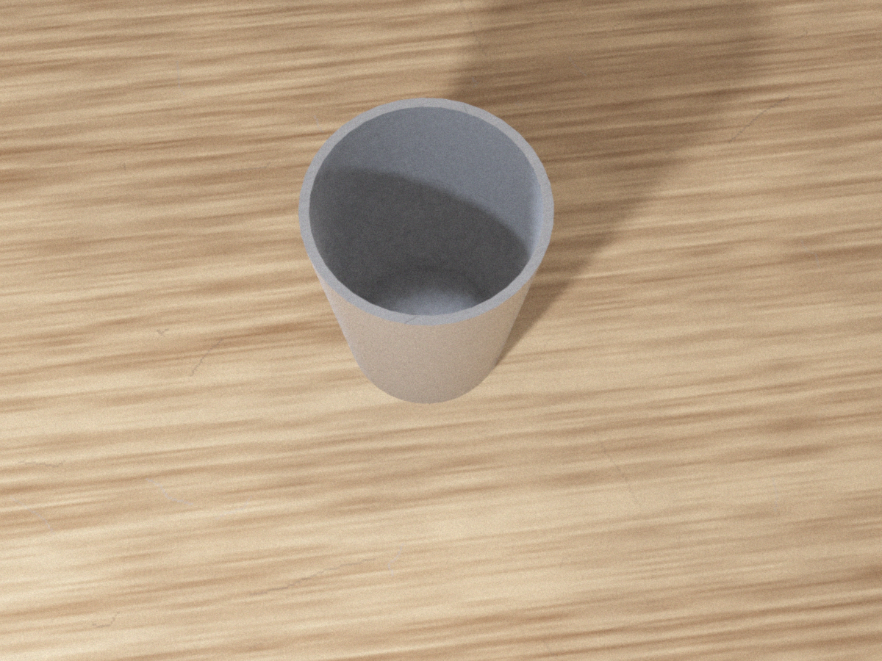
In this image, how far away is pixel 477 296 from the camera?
0.589 m

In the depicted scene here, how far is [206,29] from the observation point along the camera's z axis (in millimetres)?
634

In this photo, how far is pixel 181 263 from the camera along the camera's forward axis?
59.7cm

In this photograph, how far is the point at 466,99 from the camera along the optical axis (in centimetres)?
62.3

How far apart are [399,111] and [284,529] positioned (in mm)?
139

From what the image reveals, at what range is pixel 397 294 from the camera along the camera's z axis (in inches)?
23.18

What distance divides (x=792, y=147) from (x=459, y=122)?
149mm

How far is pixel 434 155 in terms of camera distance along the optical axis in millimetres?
540

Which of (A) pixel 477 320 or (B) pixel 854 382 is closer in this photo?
(A) pixel 477 320

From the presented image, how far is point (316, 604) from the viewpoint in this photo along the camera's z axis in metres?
0.552

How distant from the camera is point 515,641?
21.55 inches

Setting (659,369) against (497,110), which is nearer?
(659,369)

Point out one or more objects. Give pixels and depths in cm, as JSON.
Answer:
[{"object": "cup", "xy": [425, 240], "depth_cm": 58.0}]

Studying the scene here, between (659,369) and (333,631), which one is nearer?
(333,631)

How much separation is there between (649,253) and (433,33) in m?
0.114

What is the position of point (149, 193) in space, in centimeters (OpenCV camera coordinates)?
(-10.0, -4.7, 60.8)

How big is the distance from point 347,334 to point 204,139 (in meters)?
0.113

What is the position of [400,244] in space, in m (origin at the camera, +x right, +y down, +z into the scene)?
(-0.013, -0.028, 0.579)
